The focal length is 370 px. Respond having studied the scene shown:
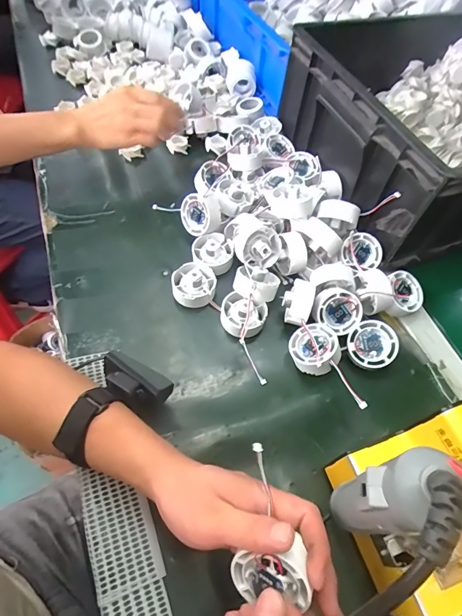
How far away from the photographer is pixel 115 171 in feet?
1.948

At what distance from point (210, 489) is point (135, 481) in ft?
0.222

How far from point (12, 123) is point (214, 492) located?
48.2 centimetres

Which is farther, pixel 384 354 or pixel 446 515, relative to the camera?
pixel 384 354

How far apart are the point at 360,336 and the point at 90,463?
0.308 meters

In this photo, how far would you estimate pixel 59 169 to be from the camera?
52.8cm

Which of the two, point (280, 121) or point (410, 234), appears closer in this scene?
point (410, 234)

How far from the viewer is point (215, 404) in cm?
40.4

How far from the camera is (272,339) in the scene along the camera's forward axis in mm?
454

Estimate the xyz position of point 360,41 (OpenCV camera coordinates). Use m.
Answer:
(0.196, -0.403, 0.562)

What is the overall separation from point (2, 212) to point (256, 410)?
72.7 cm

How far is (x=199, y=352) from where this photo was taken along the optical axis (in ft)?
1.448

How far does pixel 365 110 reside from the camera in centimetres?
45.7

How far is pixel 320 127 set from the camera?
1.827 feet

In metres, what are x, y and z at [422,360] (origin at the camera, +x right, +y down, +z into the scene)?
(0.232, 0.064, 0.453)

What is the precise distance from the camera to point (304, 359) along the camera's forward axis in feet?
1.345

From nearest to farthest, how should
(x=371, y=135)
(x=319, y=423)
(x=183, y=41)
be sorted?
(x=319, y=423)
(x=371, y=135)
(x=183, y=41)

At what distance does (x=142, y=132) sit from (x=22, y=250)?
56.6 cm

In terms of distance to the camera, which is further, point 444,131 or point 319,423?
point 444,131

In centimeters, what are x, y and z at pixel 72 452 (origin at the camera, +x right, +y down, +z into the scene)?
(-13.4, 12.2, 31.6)

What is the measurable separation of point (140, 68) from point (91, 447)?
26.68 inches

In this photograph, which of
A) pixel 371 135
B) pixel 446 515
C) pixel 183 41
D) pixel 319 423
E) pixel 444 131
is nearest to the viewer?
pixel 446 515

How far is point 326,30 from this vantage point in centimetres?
53.4
